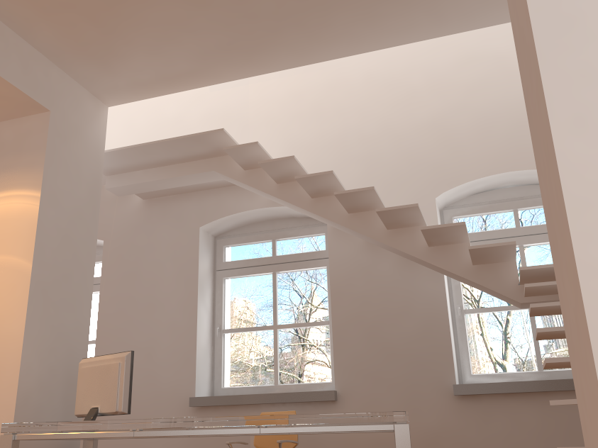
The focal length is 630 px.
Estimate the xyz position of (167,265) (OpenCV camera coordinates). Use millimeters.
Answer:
(-1295, 409, 6189)

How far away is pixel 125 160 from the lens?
5.60 meters

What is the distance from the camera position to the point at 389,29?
4523 millimetres

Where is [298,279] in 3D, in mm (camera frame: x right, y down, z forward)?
(-10, 704, 7977)

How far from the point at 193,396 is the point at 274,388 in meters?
0.74

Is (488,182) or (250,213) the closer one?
(488,182)

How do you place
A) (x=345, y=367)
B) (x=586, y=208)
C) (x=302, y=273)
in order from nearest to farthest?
(x=586, y=208)
(x=345, y=367)
(x=302, y=273)

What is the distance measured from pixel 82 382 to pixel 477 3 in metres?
3.63

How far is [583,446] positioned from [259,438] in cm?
239

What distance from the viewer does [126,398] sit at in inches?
149

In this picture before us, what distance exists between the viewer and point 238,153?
5.12m

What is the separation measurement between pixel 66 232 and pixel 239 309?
371 cm

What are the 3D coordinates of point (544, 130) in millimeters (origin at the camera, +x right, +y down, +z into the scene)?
(590, -226, 1520)

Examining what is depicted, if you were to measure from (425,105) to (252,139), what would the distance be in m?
1.73

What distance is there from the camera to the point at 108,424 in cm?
342

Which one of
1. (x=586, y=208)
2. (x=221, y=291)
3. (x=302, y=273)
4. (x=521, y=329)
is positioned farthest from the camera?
(x=302, y=273)

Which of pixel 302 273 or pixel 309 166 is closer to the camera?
pixel 309 166

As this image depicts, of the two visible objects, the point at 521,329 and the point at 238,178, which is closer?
the point at 238,178

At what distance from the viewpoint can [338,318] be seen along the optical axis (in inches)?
216

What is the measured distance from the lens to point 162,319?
6029mm

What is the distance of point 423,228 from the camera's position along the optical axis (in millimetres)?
4342

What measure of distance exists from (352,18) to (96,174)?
2.41 metres

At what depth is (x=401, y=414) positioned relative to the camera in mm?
3232
